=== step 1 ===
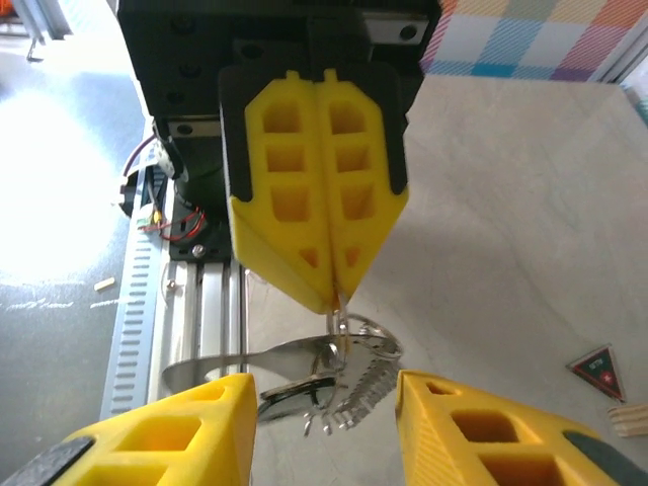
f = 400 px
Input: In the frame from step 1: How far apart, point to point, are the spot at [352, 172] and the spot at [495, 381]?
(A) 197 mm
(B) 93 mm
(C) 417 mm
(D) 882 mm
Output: (C) 417 mm
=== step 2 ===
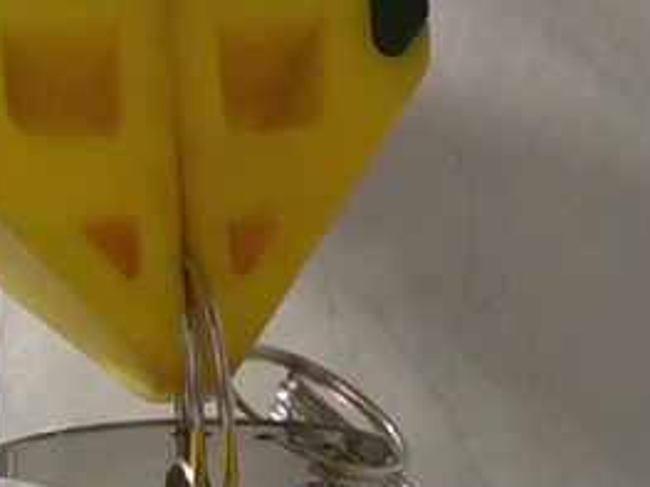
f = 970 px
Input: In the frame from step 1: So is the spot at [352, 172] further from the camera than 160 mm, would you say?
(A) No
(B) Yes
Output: (A) No
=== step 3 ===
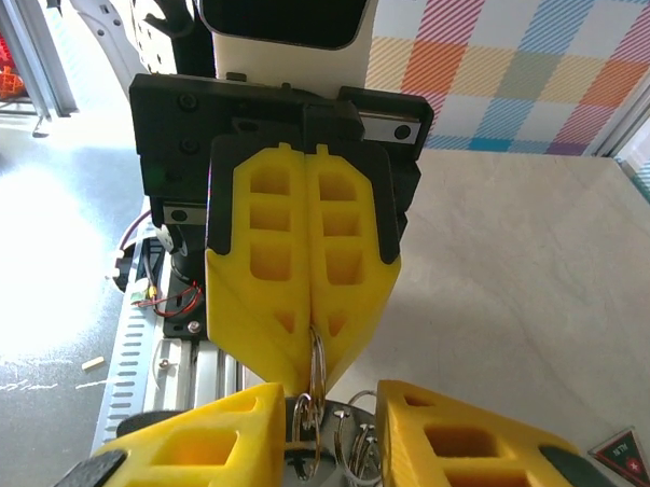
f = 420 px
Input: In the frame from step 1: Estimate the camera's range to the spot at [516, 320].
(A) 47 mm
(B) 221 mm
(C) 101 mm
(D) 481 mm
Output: (D) 481 mm
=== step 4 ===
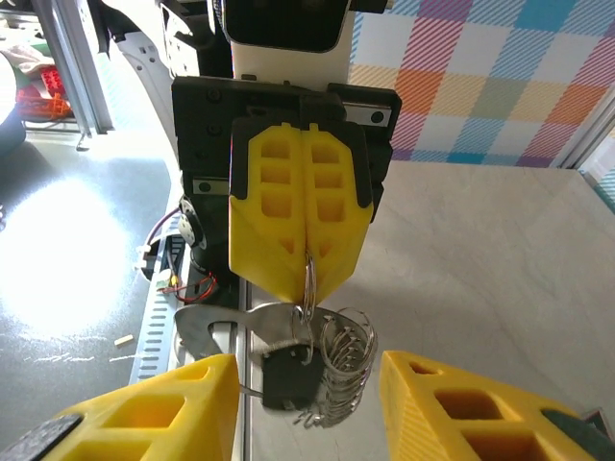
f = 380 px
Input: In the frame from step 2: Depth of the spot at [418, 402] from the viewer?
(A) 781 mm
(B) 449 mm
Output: (B) 449 mm
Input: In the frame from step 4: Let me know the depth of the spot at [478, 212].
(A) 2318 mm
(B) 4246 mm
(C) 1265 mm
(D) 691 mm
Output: (D) 691 mm
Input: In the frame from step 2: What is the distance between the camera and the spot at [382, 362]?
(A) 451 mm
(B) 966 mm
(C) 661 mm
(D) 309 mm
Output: (A) 451 mm
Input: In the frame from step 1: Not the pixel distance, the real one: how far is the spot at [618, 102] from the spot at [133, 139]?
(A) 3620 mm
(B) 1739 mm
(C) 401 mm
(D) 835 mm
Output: (D) 835 mm
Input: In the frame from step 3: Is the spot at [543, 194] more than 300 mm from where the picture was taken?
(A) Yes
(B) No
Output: (A) Yes
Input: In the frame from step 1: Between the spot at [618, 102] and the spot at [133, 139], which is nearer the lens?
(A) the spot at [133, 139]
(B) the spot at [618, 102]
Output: (A) the spot at [133, 139]
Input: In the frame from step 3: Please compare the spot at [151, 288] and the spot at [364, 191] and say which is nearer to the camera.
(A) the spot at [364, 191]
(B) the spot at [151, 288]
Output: (A) the spot at [364, 191]
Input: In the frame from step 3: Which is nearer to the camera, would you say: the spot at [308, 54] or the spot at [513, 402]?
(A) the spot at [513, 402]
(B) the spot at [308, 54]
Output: (B) the spot at [308, 54]
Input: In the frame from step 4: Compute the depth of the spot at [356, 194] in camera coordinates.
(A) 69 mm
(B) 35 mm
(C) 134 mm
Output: (C) 134 mm
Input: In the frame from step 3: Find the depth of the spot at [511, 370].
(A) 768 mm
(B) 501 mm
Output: (B) 501 mm
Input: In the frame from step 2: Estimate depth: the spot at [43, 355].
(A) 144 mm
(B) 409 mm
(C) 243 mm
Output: (B) 409 mm
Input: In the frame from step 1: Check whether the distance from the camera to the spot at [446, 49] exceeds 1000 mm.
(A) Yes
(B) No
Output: (B) No
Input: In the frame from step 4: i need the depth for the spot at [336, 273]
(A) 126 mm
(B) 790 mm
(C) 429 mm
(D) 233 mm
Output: (A) 126 mm
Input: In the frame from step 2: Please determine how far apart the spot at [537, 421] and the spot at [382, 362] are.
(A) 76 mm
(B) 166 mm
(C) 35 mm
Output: (A) 76 mm
